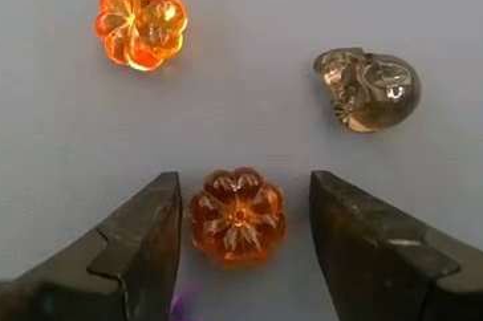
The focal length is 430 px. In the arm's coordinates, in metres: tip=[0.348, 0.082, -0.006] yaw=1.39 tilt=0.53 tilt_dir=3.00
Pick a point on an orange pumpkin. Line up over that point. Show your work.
Orange pumpkin: pixel (238, 215)
Going straight down, the gripper lands at: (241, 199)
Offset right in the picture ≈ -0.001 m
Offset up in the picture ≈ -0.004 m
Picture right, in the arm's axes = (cos(yaw), sin(yaw)) = (cos(1.39), sin(1.39)) = (0.180, 0.984)
Picture up, in the arm's axes = (-sin(yaw), cos(yaw)) = (-0.984, 0.180)
Move = offset right × picture right + offset up × picture up = -0.001 × (0.180, 0.984) + (-0.004) × (-0.984, 0.180) = (0.004, -0.002) m
Target = tip + move = (0.348, 0.082) + (0.004, -0.002) = (0.352, 0.080) m
Distance to move = √(0.004² + (-0.002)²) = 0.004 m
Lined up already (within 0.02 m)? 0.004 < 0.02, so yes
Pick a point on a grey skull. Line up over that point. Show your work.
Grey skull: pixel (368, 89)
Going straight down, the gripper lands at: (241, 199)
Offset right in the picture ≈ 0.028 m
Offset up in the picture ≈ 0.024 m
Picture right, in the arm's axes = (cos(yaw), sin(yaw)) = (cos(1.39), sin(1.39)) = (0.180, 0.984)
Picture up, in the arm's axes = (-sin(yaw), cos(yaw)) = (-0.984, 0.180)
Move = offset right × picture right + offset up × picture up = 0.028 × (0.180, 0.984) + 0.024 × (-0.984, 0.180) = (-0.019, 0.032) m
Target = tip + move = (0.348, 0.082) + (-0.019, 0.032) = (0.329, 0.114) m
Distance to move = √((-0.019)² + 0.032²) = 0.037 m
Lined up already (within 0.02 m)? 0.037 ≥ 0.02, so no
